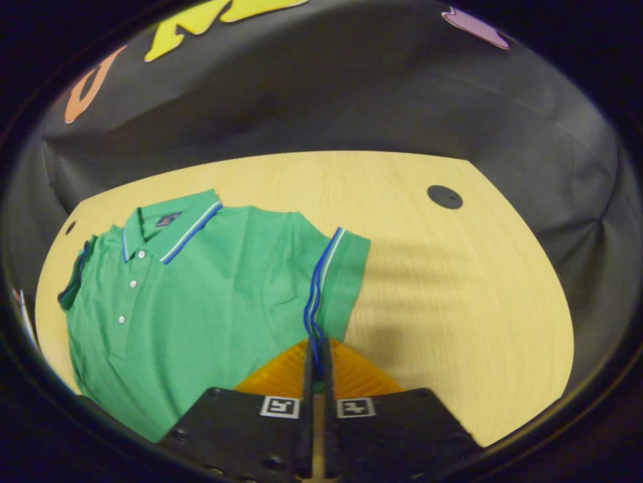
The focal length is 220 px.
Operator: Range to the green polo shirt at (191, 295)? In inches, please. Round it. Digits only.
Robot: 6
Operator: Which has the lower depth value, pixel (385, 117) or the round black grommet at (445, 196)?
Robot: round black grommet at (445, 196)
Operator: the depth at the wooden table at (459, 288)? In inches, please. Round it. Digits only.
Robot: 7
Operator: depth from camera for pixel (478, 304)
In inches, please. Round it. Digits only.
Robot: 6
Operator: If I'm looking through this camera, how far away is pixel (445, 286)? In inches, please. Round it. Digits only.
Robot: 7
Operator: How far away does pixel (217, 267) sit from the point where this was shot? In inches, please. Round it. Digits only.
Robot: 7
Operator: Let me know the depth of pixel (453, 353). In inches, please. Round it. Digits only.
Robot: 5
